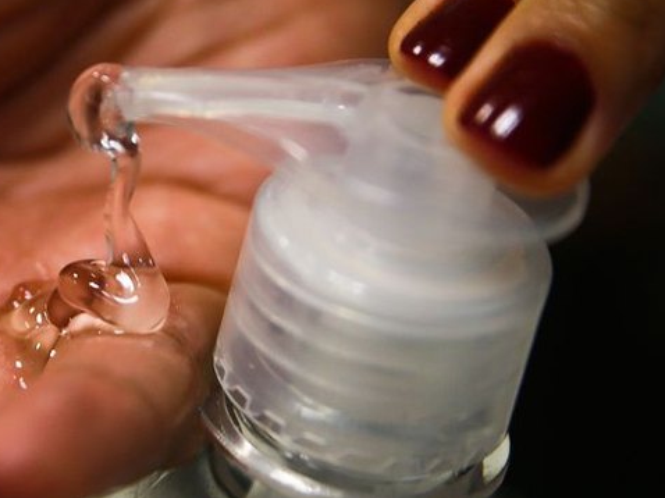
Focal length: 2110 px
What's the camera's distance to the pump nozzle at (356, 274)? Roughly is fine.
The estimated depth of the pump nozzle at (356, 274) from the camera is 8 in.
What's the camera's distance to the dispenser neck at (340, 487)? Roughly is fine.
The estimated depth of the dispenser neck at (340, 487) from the camera is 8 in.
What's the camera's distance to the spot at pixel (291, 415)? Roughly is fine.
The estimated depth of the spot at pixel (291, 415) from the camera is 8 in.
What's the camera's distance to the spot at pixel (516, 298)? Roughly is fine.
The estimated depth of the spot at pixel (516, 298) from the camera is 8 in.
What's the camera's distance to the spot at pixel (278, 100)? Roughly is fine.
The estimated depth of the spot at pixel (278, 100) from the camera is 8 in.
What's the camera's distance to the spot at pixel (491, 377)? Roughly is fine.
The estimated depth of the spot at pixel (491, 377) from the camera is 8 in.
